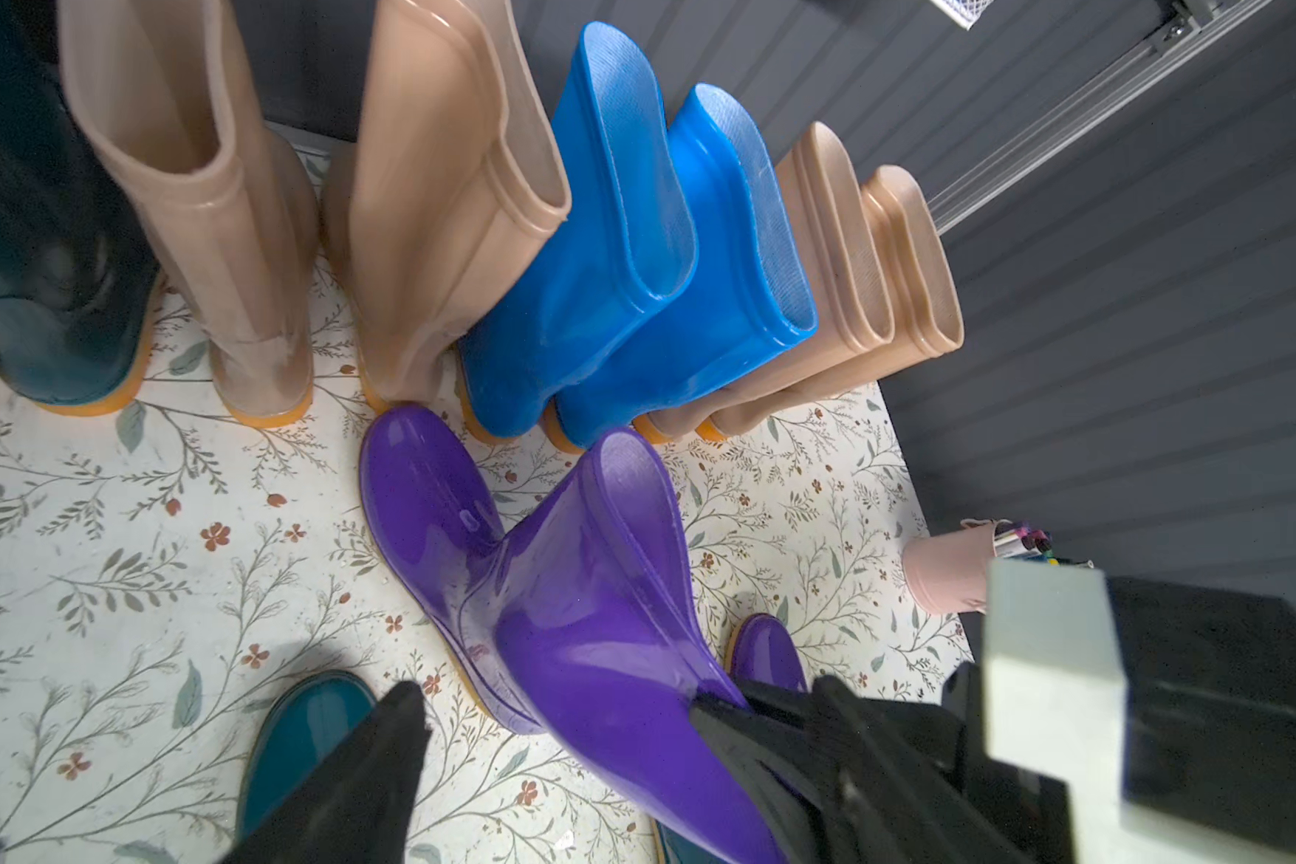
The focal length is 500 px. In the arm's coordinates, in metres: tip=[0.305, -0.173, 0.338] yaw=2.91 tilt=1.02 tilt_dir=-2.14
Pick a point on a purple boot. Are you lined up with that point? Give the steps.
Purple boot: at (586, 640)
Going straight down, the gripper lands at: (396, 688)
Offset right in the picture: about 0.033 m
Offset up in the picture: about 0.016 m
Picture right, in the arm's axes = (cos(yaw), sin(yaw)) = (cos(2.91), sin(2.91)) = (-0.973, 0.230)
Picture up, in the arm's axes = (-sin(yaw), cos(yaw)) = (-0.230, -0.973)
Move = offset right * picture right + offset up * picture up = 0.033 * (-0.973, 0.230) + 0.016 * (-0.230, -0.973) = (-0.036, -0.008) m
Target = tip + move = (0.305, -0.173) + (-0.036, -0.008) = (0.269, -0.181) m
Distance to move = sqrt((-0.036)^2 + (-0.008)^2) = 0.037 m
Lined up (within 0.02 m)? 0.037 >= 0.02, so no
